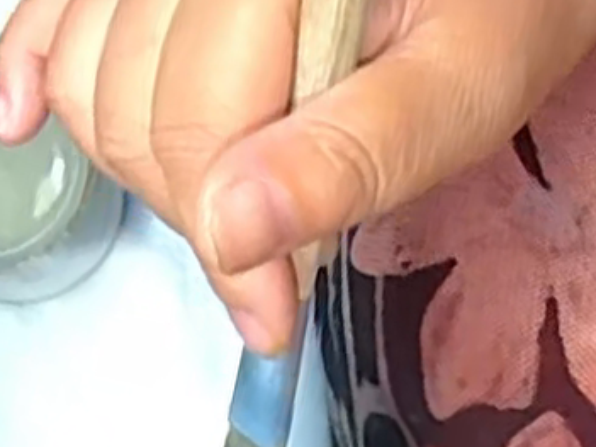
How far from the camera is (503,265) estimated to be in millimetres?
278

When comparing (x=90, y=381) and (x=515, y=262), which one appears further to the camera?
(x=90, y=381)

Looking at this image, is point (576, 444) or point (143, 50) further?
point (576, 444)

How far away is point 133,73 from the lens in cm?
19.9

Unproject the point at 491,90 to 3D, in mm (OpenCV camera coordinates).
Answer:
(35, -24, 195)

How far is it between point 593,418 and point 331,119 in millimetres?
121

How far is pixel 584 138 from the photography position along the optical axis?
26.6 cm

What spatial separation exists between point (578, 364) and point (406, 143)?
103 millimetres

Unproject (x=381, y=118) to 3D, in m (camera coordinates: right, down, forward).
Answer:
(0.014, -0.017, 0.181)

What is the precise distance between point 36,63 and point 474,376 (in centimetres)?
13.3

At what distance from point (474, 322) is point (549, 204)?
37mm

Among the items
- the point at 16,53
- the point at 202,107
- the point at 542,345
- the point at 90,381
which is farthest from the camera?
the point at 90,381

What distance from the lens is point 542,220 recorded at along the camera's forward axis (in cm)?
27.0

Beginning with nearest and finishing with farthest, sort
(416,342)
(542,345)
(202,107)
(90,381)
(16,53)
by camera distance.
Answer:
(202,107) → (16,53) → (542,345) → (416,342) → (90,381)

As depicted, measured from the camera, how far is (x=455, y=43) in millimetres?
194

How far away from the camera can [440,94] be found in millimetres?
189

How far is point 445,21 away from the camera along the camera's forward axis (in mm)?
194

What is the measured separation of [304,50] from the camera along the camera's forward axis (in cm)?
18.6

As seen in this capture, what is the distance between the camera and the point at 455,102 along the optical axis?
0.190 meters

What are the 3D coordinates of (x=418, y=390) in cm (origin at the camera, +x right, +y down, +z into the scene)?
(3.3, 4.5, 30.3)

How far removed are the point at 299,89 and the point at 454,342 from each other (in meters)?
0.121

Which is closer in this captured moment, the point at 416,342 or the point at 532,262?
the point at 532,262

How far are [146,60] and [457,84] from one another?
0.056 m
